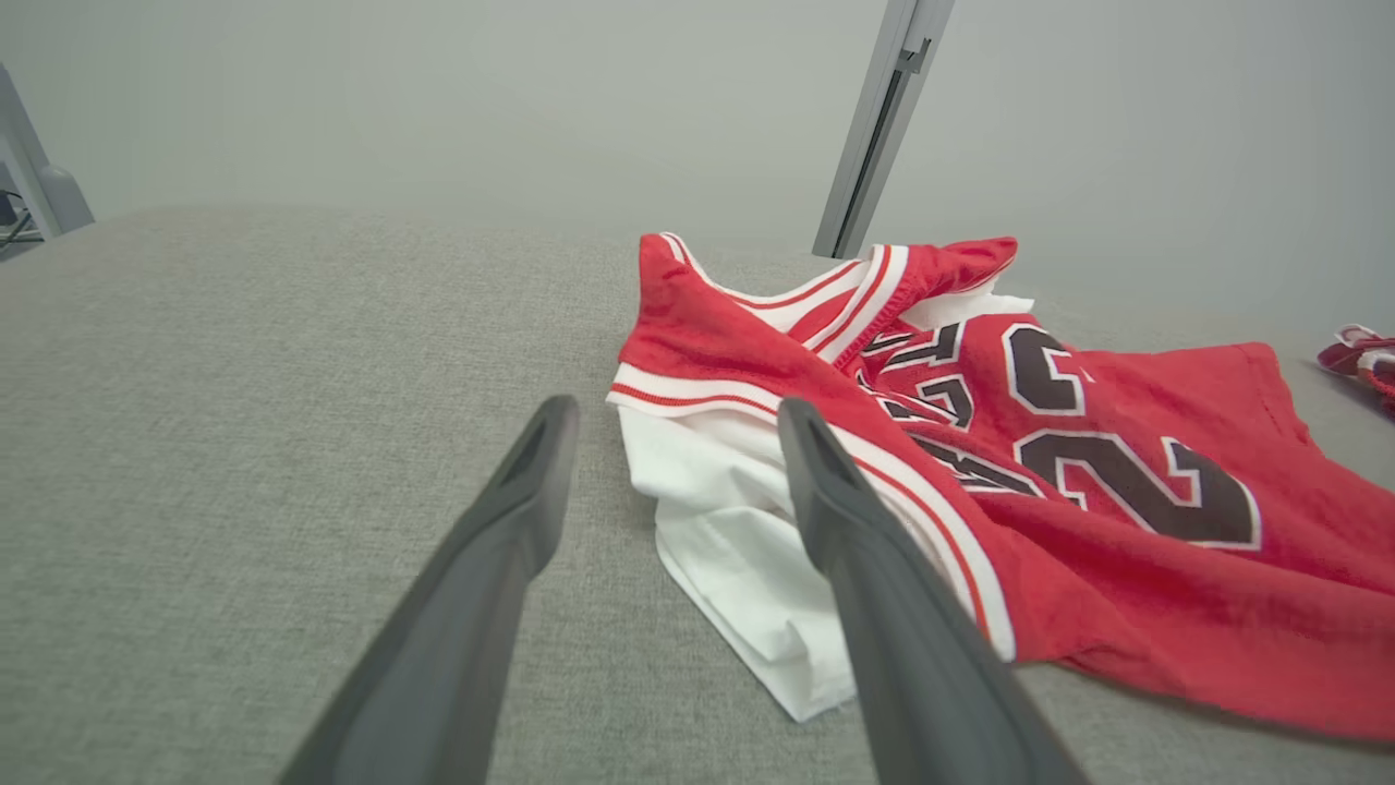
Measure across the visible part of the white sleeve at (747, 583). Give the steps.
Physical size ≈ 9.2 cm
Endpoints: (690, 415), (794, 718)
Size in pixels = √((794 - 690)² + (718 - 415)²) = 320 px
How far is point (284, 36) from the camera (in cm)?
54.3
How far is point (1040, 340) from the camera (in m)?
0.219
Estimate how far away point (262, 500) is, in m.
0.167
